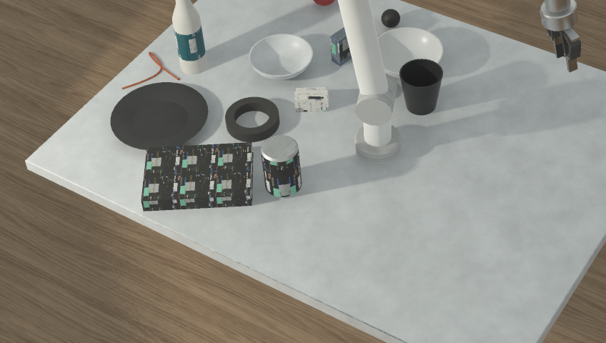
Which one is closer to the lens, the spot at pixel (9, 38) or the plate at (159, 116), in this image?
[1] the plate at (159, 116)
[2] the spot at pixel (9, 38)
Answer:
1
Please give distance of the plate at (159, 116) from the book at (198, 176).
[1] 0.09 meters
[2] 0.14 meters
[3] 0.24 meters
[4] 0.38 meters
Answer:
3
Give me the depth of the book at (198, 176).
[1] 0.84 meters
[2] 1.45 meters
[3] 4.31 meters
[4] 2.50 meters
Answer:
4
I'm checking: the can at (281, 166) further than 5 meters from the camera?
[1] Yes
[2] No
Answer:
2
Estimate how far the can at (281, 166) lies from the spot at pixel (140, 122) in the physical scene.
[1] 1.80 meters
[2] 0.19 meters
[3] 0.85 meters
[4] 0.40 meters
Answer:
4
